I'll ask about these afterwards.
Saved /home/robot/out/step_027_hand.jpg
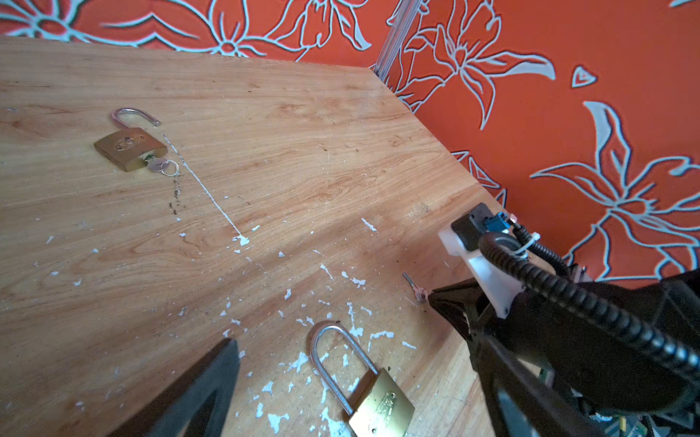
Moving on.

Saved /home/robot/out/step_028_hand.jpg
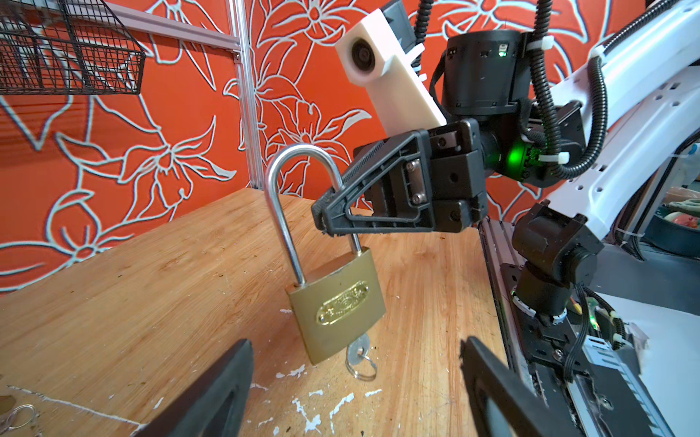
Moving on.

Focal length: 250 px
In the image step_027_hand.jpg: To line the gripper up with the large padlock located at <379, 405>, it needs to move 2.2 cm right.
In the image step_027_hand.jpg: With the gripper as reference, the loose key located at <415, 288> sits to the right.
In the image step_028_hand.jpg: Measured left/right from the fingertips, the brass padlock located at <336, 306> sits 1.0 cm left.
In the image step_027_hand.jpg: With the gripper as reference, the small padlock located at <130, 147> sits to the left.
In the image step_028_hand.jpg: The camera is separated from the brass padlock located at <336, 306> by 14.3 cm.
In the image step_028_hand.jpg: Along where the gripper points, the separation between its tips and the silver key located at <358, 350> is 13.9 cm.
